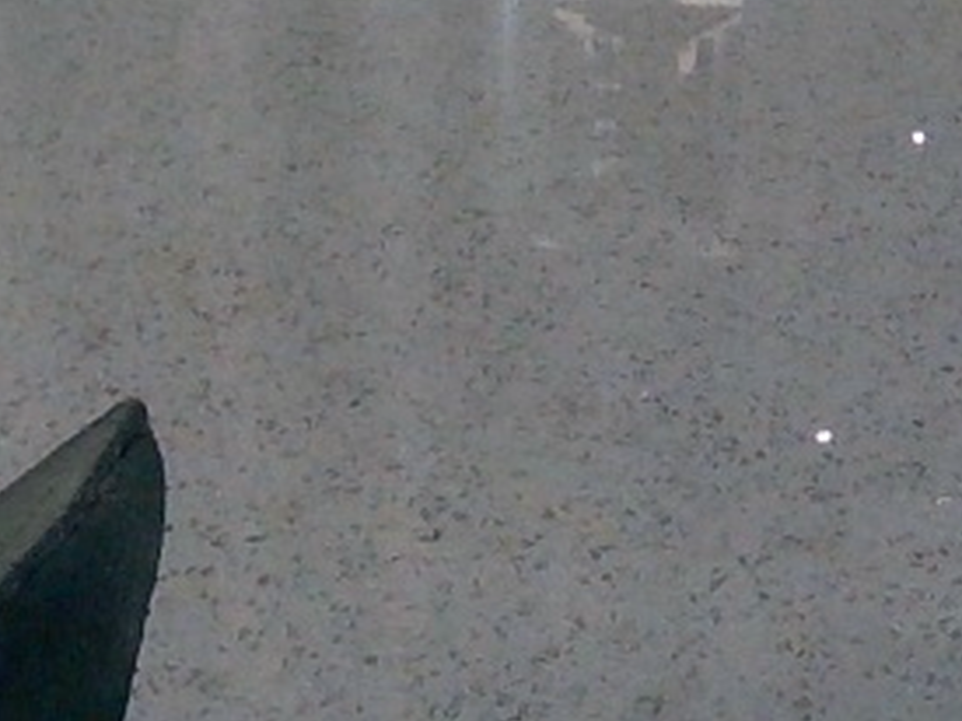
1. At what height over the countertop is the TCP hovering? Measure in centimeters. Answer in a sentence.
The tool tip's height over the countertop is 14.4 centimeters.
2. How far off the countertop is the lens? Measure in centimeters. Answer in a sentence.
The camera is 21.5 centimeters above the countertop.
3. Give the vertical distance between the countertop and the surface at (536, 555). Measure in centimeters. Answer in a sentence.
Measured up from the countertop, the surface at (536, 555) is at 0.0 centimeters.
